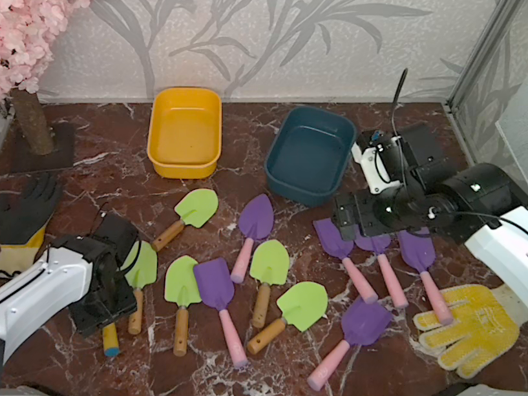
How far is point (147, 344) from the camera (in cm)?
85.2
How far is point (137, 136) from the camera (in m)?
1.17
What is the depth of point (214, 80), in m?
1.22
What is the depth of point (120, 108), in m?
1.23
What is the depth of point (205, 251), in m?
0.97
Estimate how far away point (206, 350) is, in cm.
84.3
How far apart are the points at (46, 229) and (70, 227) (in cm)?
4.7
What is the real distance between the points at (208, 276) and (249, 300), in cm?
9.0
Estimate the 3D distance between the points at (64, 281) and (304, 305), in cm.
50.0
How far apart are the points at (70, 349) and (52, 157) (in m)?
0.45
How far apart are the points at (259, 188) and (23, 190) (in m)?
0.53
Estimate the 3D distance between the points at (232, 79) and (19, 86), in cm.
53.1
